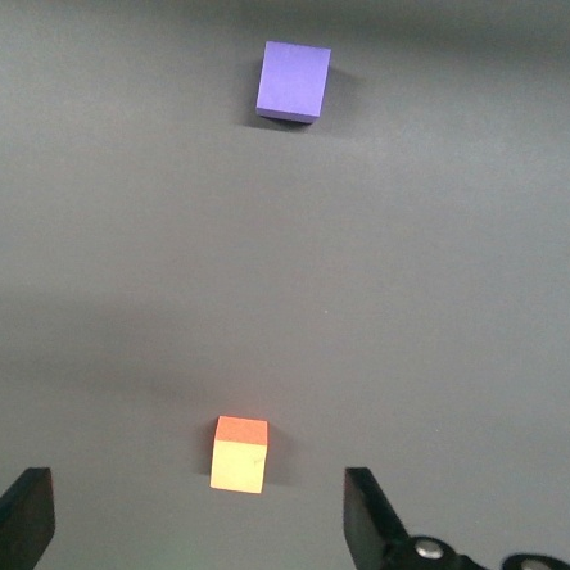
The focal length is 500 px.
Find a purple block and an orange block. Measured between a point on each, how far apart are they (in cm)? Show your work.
Purple block: pixel (293, 81), depth ≈ 47.1 cm
Orange block: pixel (240, 453), depth ≈ 56.7 cm
Offset in the image plane ≈ 38.5 cm
Depth offset = 56.7 − 47.1 = 9.6 cm
Straight-line distance = √(offset in the image plane² + depth offset²) = √(38.5² + 9.6²) = 39.7 cm
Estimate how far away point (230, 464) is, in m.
0.571
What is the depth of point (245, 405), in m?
0.615
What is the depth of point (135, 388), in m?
0.621
